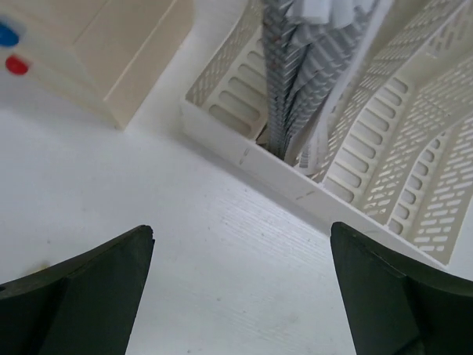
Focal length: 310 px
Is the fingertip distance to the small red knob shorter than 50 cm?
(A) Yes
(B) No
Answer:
A
